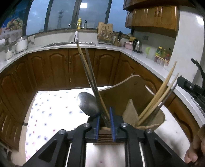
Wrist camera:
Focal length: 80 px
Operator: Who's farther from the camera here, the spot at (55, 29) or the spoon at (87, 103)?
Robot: The spot at (55, 29).
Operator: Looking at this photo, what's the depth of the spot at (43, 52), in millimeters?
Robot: 809 millimeters.
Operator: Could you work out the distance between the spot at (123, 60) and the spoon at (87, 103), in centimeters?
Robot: 100.0 centimeters.
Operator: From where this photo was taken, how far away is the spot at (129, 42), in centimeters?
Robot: 135.6 centimeters.
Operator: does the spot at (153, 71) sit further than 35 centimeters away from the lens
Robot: Yes.
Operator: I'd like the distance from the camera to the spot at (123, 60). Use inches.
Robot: 39.3 inches.
